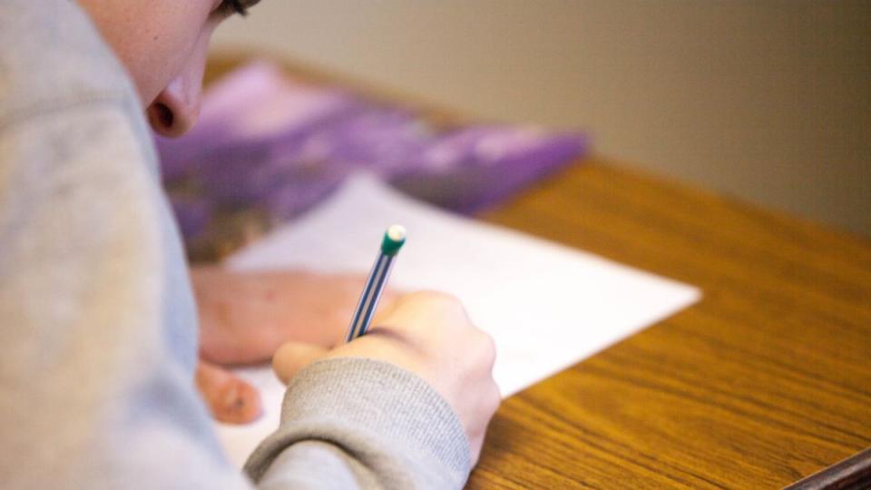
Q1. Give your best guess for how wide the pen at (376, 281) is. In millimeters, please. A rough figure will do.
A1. roughly 7 mm

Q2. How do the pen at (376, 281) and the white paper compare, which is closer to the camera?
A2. That would be the pen.

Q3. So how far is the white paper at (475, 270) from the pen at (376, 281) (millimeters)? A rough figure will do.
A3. That's roughly 187 mm.

